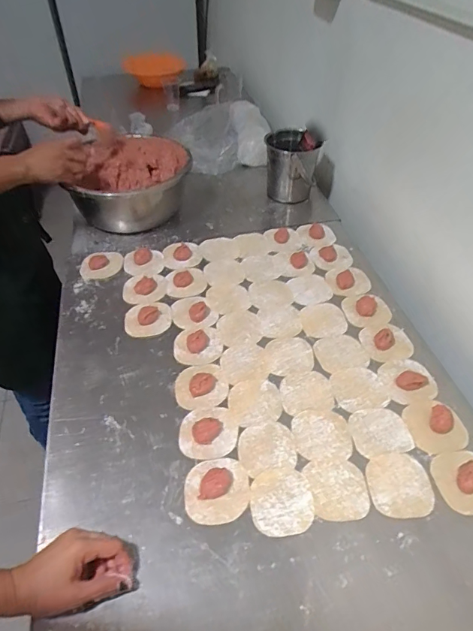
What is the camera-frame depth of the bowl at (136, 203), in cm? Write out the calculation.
Edges: (70, 196), (191, 158)
True size across the line of sight ≈ 28.4 cm
Apparent size = √((191 − 70)² + (196 − 158)²) = 127 px
Focal length ≈ 430 px
Depth = focal length × true size / apparent size = 430 × 28.4 / 127 = 96.2 cm
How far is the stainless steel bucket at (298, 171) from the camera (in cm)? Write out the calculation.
Edges: (294, 128), (294, 204)
True size across the line of sight ≈ 17.9 cm
Apparent size = 204 − 128 = 76 px
Depth = focal length × true size / apparent size = 430 × 17.9 / 76 = 101.3 cm
